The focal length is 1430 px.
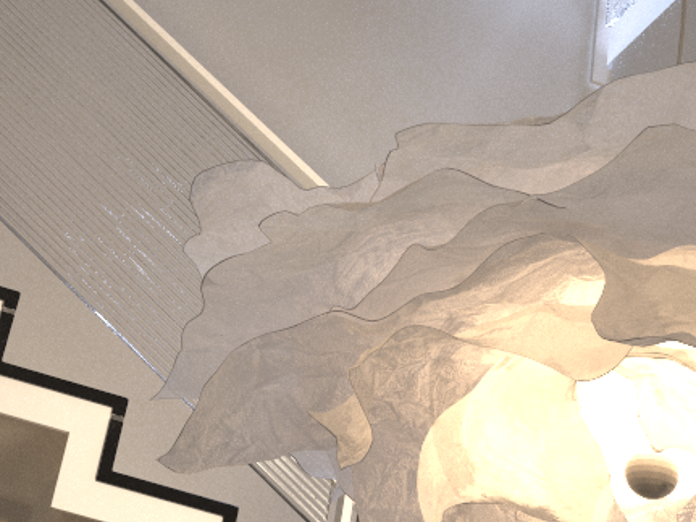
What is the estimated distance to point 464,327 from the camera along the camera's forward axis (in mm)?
1648

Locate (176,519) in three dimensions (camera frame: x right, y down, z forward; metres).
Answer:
(-0.37, 0.56, 3.09)

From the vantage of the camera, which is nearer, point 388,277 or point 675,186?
point 675,186

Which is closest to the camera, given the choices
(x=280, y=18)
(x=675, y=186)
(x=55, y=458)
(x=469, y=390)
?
(x=675, y=186)

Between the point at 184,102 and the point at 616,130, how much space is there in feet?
7.51

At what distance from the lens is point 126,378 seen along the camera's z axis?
162 inches

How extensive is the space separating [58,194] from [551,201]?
2.10 m

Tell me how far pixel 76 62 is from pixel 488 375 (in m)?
2.06

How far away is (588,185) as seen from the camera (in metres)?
1.19

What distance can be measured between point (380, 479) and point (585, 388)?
0.32m

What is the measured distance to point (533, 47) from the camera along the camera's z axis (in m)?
5.16

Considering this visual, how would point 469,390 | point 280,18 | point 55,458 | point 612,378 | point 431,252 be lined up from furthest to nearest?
point 280,18 → point 55,458 → point 469,390 → point 612,378 → point 431,252

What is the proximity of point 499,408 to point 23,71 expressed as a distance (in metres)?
2.11

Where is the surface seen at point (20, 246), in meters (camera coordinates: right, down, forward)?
(-0.97, -0.04, 4.16)

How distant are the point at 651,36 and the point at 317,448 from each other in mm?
3522

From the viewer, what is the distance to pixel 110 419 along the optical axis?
10.2ft

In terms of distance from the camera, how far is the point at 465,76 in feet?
16.4

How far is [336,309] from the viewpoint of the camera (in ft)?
5.17

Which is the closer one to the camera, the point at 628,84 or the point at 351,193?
the point at 628,84

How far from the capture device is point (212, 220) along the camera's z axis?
1554 mm

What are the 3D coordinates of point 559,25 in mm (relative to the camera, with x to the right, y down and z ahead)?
(755, -850, 5245)

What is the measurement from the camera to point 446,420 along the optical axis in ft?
5.31

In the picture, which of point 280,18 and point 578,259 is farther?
point 280,18
